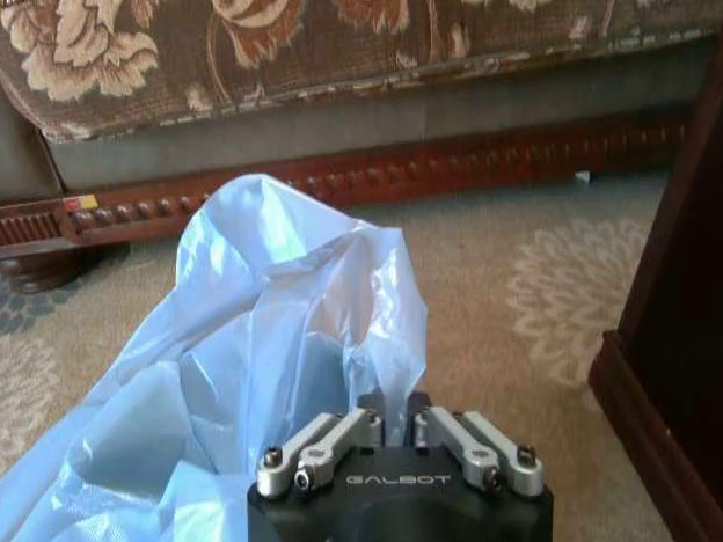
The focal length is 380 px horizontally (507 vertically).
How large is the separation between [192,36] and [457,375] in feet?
1.733

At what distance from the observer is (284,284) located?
288 millimetres

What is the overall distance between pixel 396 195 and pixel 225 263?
19.41 inches

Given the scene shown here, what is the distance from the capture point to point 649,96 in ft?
2.359

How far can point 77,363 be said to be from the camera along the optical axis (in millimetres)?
652

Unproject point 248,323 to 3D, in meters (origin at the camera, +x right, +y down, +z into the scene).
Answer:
(-0.078, 0.027, 0.261)

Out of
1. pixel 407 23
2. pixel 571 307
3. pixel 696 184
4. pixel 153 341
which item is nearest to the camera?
pixel 153 341

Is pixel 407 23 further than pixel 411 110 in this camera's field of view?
No

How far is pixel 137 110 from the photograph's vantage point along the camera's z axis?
1.853ft

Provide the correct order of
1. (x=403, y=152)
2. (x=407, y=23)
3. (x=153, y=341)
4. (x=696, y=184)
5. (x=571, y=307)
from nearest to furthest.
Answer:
(x=153, y=341) < (x=696, y=184) < (x=407, y=23) < (x=571, y=307) < (x=403, y=152)

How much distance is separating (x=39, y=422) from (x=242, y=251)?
1.725 feet

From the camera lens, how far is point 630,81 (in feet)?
2.288

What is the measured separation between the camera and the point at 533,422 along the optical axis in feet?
1.652

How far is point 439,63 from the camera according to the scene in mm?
566

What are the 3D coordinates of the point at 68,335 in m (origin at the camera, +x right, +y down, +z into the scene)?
(-0.544, 0.090, 0.701)

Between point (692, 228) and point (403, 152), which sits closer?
point (692, 228)

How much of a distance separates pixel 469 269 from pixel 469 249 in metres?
0.050

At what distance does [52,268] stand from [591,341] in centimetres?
102.4

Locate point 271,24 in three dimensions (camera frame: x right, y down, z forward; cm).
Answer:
(-12.6, -25.9, 53.4)

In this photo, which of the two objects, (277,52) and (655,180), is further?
(655,180)

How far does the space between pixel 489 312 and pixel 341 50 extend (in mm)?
395

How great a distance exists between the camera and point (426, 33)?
54.9cm

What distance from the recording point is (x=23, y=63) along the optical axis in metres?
0.531
